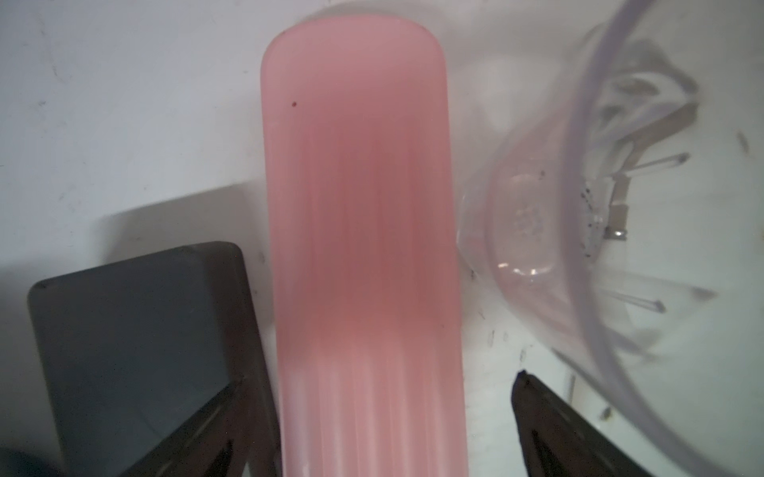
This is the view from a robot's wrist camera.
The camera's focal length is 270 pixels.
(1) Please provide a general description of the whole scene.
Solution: A long pink object with rounded corners and lengthwise ridges lies on a white surface marked with small specks. A dark block-like item is to its left, and a clear, open-topped container is to its right. Dark gripper fingers are visible at the bottom edge of the view.
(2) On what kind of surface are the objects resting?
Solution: A white, marked surface
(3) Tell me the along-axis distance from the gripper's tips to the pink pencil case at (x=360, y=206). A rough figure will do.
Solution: about 0.03 meters
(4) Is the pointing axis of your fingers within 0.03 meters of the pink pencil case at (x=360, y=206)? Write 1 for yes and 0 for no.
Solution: 0
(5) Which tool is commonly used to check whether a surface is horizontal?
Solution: A spirit level
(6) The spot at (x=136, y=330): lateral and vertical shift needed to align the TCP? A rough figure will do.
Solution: left: 0.10 meters / up: 0.01 meters
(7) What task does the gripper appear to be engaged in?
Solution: Possibly reaching for an object
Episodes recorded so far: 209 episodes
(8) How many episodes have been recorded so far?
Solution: 209 episodes
